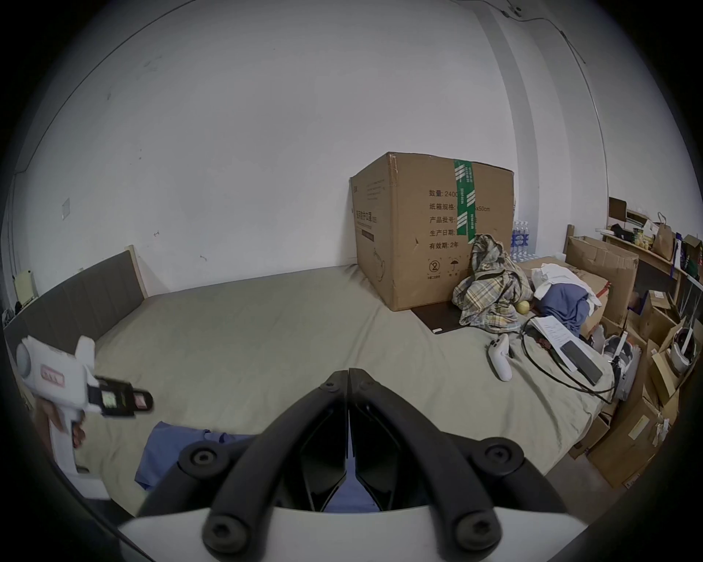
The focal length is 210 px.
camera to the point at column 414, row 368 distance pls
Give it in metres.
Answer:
0.423
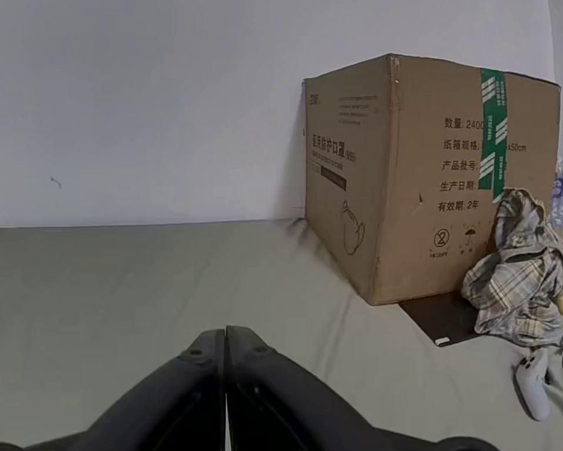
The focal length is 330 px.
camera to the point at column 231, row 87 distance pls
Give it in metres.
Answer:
0.821
